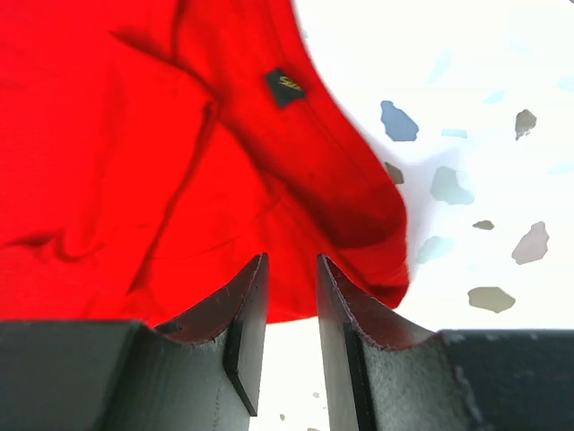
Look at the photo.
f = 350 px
(1) Edge to edge, how wide is the small dark label at (285, 90)?
Solution: 1.1 cm
(2) The small dark label at (285, 90) and the red cloth at (156, 168): which one is nearer to the camera?
Solution: the small dark label
(3) Estimate how far the small dark label at (285, 90) lies from the red cloth at (156, 168) in the physical scene.
Solution: 9.1 cm
